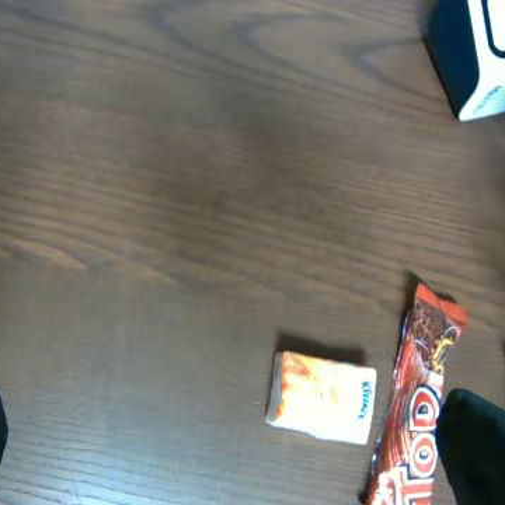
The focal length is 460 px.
Width-wise, the orange packet comes in at 0.075m.
As the crow flies, the orange packet at (326,397) to the scanner at (498,49) is 0.316m.
From where the picture was taken, the orange packet is about 0.328m away.
